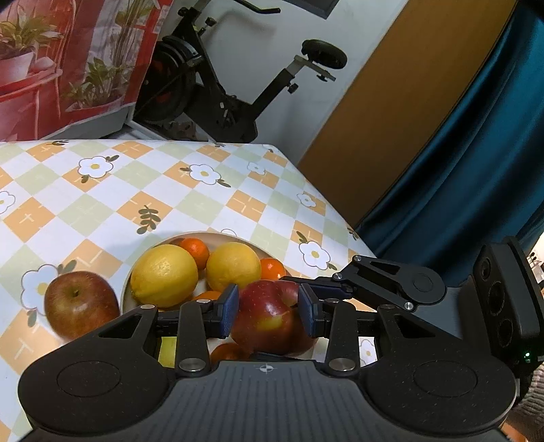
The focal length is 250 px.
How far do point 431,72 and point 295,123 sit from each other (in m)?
0.86

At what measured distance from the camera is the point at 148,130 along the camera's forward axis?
3.827ft

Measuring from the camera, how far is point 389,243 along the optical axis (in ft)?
2.62

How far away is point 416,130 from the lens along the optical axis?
0.68 meters

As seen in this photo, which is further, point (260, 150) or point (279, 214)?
point (260, 150)

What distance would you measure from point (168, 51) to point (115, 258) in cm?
120.1

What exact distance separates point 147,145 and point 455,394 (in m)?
0.47

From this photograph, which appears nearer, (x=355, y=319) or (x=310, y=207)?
(x=355, y=319)

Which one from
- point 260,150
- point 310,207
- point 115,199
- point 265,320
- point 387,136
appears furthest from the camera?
point 387,136

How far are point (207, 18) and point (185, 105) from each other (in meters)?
0.48

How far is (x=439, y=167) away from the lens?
68.5 cm

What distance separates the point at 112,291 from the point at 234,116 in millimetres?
1101

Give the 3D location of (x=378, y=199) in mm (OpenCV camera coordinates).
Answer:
(399, -109, 849)

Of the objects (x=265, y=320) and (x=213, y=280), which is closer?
(x=265, y=320)

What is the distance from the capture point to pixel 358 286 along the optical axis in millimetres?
185

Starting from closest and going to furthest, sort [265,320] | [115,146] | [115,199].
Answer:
[265,320] < [115,199] < [115,146]

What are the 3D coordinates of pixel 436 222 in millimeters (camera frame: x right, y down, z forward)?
(453, -20, 574)

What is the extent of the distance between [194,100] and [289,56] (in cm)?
54.8

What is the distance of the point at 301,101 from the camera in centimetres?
124.8

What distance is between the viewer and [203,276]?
252 mm

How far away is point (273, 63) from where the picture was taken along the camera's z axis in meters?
1.15

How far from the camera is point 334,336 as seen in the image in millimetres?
75

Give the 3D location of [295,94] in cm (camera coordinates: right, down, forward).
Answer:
(15.3, -73.2, 123.0)
